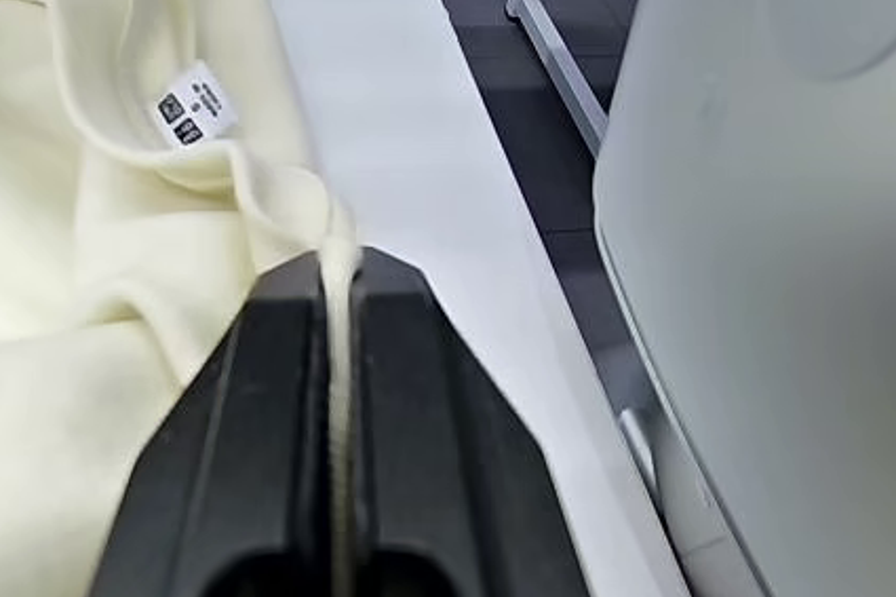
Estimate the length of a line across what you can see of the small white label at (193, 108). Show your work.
True size ≈ 1.4 cm
Edge pixels: (163, 127), (221, 92)
Apparent size = √((221 − 163)² + (127 − 92)²) = 68 px
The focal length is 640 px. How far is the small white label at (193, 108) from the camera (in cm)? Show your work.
Depth = focal length × true size / apparent size = 640 × 1.4 / 68 = 13.2 cm
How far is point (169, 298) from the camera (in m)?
0.099
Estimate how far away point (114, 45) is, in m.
0.134
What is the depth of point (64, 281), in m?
0.111
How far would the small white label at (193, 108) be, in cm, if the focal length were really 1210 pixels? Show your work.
Depth = focal length × true size / apparent size = 1210 × 1.4 / 68 = 24.9 cm
